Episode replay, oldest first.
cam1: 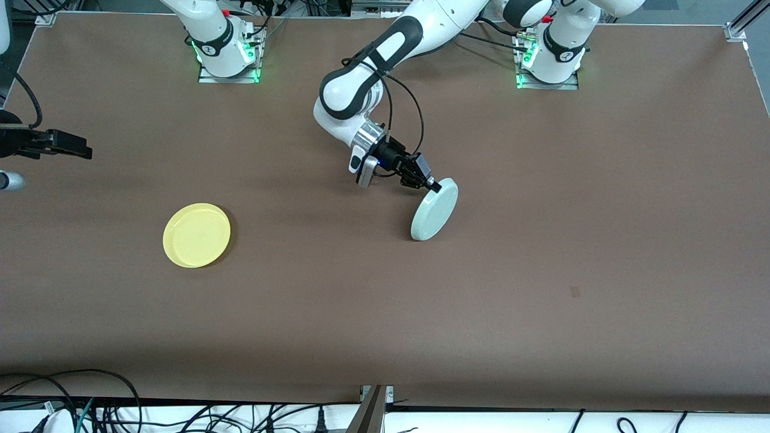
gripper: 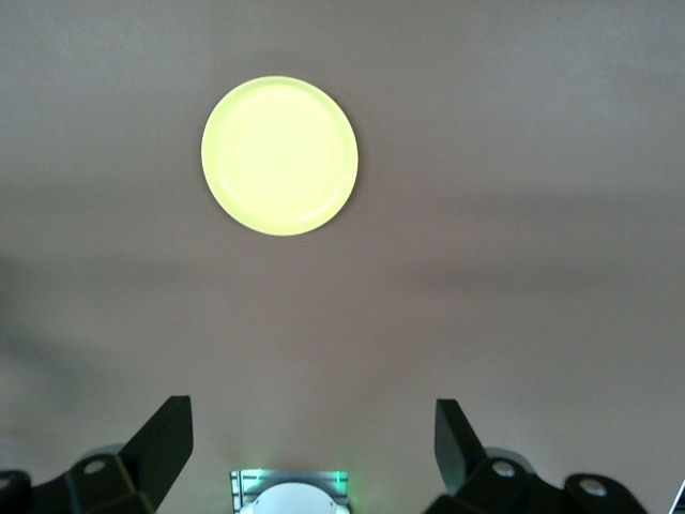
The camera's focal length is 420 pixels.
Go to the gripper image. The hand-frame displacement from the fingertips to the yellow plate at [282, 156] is 6 centimetres to the left, 14 centimetres up and 36 centimetres forward.
